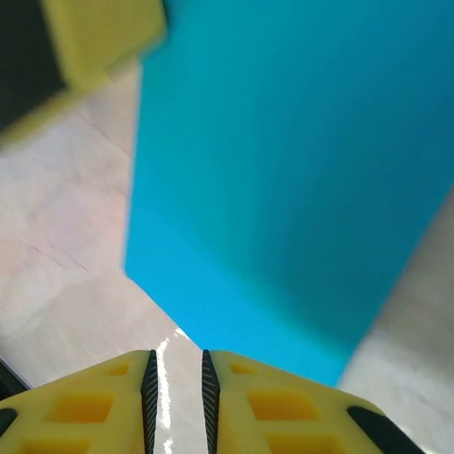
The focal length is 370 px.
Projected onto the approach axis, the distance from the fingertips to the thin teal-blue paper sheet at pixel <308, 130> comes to 1.0 inches.
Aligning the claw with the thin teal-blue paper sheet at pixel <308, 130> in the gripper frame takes 1.2 inches to the right and 2.1 inches up.
